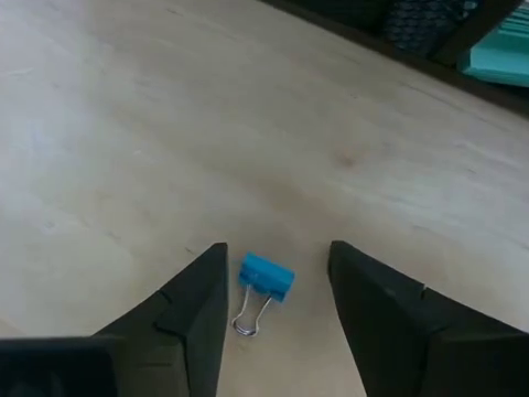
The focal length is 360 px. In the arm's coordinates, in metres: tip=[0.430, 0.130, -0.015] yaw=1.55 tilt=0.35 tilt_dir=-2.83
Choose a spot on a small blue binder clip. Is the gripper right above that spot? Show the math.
Small blue binder clip: pixel (267, 277)
Going straight down, the gripper lands at: (289, 259)
Error right in the image ≈ -0.006 m
Error up in the image ≈ -0.002 m
Image right, in the arm's axes = (cos(yaw), sin(yaw)) = (cos(1.55), sin(1.55)) = (0.021, 1.000)
Image up, in the arm's axes = (-sin(yaw), cos(yaw)) = (-1.000, 0.021)
Move = error right × image right + error up × image up = -0.006 × (0.021, 1.000) + (-0.002) × (-1.000, 0.021) = (0.002, -0.006) m
New position = tip + move = (0.430, 0.130) + (0.002, -0.006) = (0.432, 0.124) m
Distance to move = √(0.002² + (-0.006)²) = 0.006 m
Lined up (within 0.02 m)? 0.006 < 0.02, so yes
